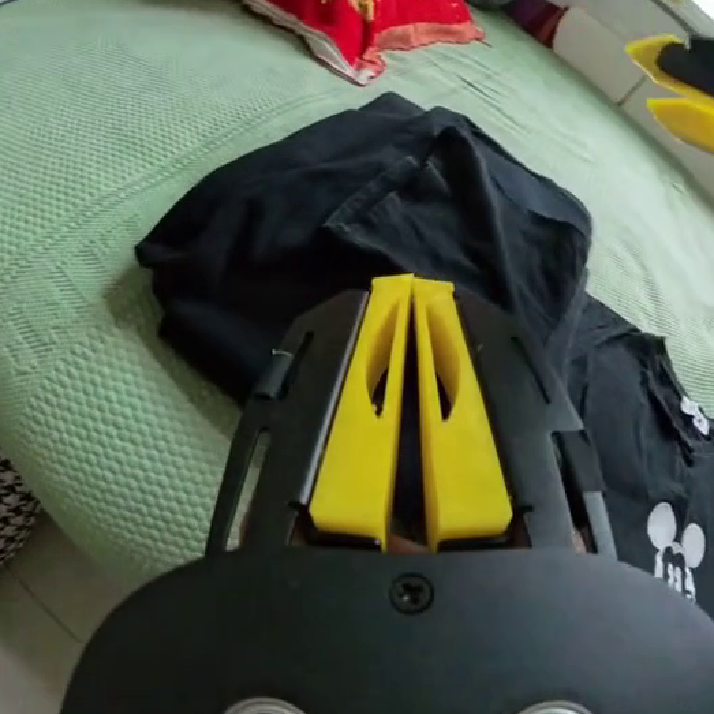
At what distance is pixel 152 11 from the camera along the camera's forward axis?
47.1 centimetres

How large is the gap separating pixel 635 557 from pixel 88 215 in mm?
674

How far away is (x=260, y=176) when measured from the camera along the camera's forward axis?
0.999ft

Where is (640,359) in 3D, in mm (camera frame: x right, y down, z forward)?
(406, 15, 457)

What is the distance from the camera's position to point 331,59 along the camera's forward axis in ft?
1.78

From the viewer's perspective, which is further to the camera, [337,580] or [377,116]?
[377,116]

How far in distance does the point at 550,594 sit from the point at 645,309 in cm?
66.0

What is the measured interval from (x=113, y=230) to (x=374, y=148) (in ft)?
0.90

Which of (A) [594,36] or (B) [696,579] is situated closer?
(B) [696,579]

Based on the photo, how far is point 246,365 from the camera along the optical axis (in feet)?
0.93

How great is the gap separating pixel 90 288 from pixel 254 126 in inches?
11.11

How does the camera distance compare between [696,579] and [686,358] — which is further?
[686,358]

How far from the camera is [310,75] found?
0.52 meters

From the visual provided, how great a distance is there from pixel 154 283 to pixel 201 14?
628mm

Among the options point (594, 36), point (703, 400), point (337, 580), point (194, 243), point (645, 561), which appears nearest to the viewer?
point (337, 580)

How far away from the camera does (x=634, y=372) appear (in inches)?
17.53

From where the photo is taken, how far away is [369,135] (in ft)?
1.25

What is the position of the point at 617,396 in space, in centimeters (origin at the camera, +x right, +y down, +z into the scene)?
(32.6, 6.0, 41.5)

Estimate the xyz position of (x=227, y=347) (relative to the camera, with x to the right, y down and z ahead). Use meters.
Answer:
(-0.098, -0.006, 0.284)

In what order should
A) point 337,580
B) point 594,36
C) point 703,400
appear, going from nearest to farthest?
point 337,580
point 703,400
point 594,36

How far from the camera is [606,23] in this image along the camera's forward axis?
104.1 centimetres

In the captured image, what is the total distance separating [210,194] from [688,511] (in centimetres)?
68.0

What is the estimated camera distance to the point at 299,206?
314mm
